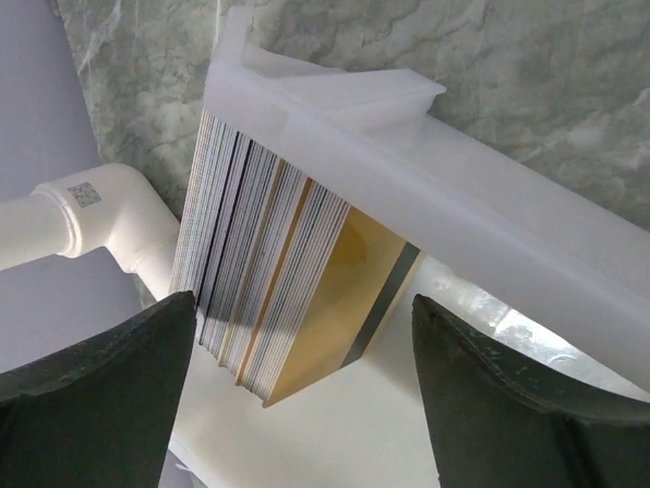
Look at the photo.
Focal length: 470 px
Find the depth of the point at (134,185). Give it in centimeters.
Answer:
About 21.3 centimeters
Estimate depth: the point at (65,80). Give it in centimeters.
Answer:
About 25.7 centimeters
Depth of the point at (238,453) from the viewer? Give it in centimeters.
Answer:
About 14.6 centimeters
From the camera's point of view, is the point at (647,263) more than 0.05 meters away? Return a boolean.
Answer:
True
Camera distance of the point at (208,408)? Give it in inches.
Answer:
About 6.0 inches
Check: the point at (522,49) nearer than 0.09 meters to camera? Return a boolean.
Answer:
False
